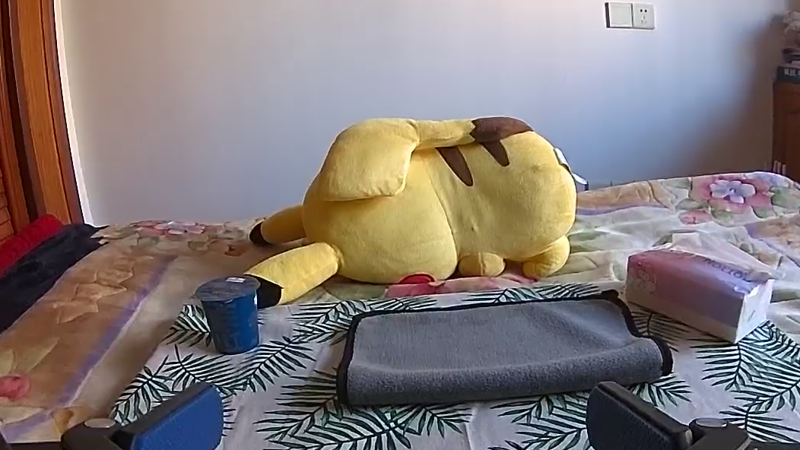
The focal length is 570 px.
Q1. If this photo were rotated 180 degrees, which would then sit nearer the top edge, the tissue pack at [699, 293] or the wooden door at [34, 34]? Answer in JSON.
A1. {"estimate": "the tissue pack"}

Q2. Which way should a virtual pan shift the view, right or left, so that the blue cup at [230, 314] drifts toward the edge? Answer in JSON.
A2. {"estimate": "right"}

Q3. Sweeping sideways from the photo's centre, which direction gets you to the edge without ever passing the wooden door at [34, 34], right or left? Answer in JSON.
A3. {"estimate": "right"}

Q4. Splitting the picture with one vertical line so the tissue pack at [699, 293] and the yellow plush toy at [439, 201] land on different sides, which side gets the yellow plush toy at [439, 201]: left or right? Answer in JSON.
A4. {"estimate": "left"}

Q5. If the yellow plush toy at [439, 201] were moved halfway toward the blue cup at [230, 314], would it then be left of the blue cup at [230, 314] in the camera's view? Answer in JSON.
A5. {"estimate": "no"}

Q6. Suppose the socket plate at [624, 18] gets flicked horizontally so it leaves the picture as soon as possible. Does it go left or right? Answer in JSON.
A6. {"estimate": "right"}

